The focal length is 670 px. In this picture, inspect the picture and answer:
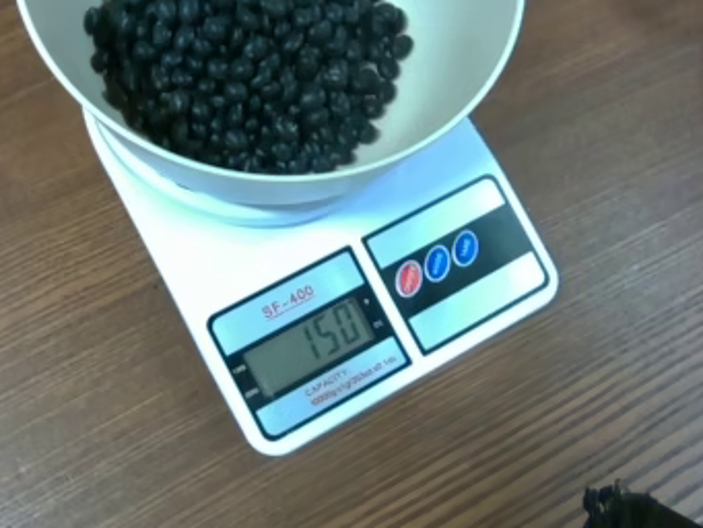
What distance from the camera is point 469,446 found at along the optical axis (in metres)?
0.29

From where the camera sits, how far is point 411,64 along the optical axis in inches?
11.24

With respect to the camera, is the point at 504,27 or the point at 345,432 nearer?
the point at 504,27

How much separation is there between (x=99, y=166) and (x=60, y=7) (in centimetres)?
8.0

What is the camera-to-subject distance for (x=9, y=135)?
0.29 meters

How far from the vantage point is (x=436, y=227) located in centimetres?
29.0

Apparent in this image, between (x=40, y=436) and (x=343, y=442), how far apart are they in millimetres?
124

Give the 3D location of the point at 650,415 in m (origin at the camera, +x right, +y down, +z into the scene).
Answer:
(0.133, 0.068, 0.308)

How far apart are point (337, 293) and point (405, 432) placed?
0.219 feet

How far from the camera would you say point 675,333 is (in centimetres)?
32.1

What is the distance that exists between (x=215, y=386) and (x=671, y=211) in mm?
234

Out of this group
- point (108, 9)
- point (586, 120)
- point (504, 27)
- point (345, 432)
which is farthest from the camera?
point (586, 120)

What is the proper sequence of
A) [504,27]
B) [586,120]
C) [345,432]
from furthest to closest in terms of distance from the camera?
[586,120] > [345,432] > [504,27]

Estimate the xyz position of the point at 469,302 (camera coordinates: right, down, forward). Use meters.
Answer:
(0.049, 0.016, 0.288)

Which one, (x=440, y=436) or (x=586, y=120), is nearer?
(x=440, y=436)

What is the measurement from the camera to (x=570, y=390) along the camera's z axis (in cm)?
30.4

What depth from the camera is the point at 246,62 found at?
0.819 feet

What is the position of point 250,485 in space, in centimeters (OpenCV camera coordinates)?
(-4.2, 9.1, 26.9)

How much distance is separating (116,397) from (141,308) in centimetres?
3.9

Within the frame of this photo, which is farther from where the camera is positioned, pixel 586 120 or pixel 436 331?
pixel 586 120

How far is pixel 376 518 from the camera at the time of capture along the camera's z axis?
275mm

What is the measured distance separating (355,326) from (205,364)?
66 millimetres

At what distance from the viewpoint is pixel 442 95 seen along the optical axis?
9.85 inches
